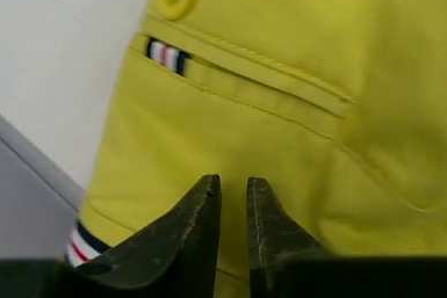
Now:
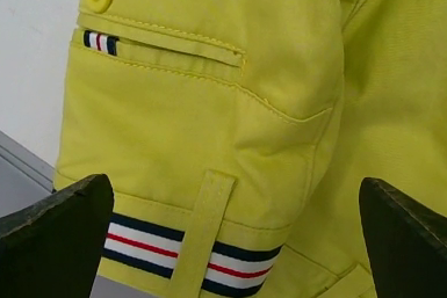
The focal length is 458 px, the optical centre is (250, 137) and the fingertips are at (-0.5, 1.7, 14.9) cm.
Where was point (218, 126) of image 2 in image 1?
[301, 184]
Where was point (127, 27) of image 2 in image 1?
[205, 44]
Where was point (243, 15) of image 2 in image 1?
[365, 56]
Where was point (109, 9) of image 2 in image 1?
[187, 19]
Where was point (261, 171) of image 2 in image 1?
[351, 249]
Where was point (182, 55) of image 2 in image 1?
[271, 90]
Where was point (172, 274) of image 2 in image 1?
out of view
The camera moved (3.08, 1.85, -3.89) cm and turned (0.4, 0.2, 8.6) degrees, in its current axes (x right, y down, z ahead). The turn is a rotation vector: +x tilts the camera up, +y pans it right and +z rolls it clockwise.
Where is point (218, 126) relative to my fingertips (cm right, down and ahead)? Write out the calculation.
In image 1: (301, 184)
Lens distortion: small
With the camera's turn undone = (301, 184) rotated by (-0.4, -0.2, -8.6) degrees = (306, 179)
Parallax in x = 306 - 218 = 88 px
Pixels from centre = 306 - 250 = 56 px
Depth = (focal length × move right - pixels from centre × move ahead) / parallax = (458 × 3.08 - 56 × (-3.89)) / 88 = (1410.64 - (-217.84)) / 88 = 1628.48 / 88 = 18.5 cm
Right of the camera = (x - centre x) × depth / focal length = (218 - 250) × 18.5 / 458 = -1.3 cm
Down from the camera = (y - centre y) × depth / focal length = (126 - 137) × 18.5 / 458 = -0.4 cm
From the fingertips = (right, down, depth) - fingertips = (-1.3, -0.4, 18.5) - (-0.5, 1.7, 14.9) = (-0.8, -2.1, 3.6) cm
Would the fingertips close on that exact spot? no
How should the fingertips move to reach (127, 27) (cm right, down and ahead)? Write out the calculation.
In image 1: (205, 44)
Lens distortion: small
With the camera's turn undone = (205, 44) rotated by (-0.4, -0.2, -8.6) degrees = (190, 55)
Parallax in x = 190 - 127 = 63 px
Pixels from centre = 190 - 250 = -60 px
Depth = (focal length × move right - pixels from centre × move ahead) / parallax = (458 × 3.08 - (-60) × (-3.89)) / 63 = (1410.64 - 233.4) / 63 = 1177.24 / 63 = 18.7 cm
Right of the camera = (x - centre x) × depth / focal length = (127 - 250) × 18.7 / 458 = -5.0 cm
Down from the camera = (y - centre y) × depth / focal length = (27 - 137) × 18.7 / 458 = -4.5 cm
From the fingertips = (right, down, depth) - fingertips = (-5.0, -4.5, 18.7) - (-0.5, 1.7, 14.9) = (-4.5, -6.2, 3.8) cm
Would the fingertips close on that exact spot? no
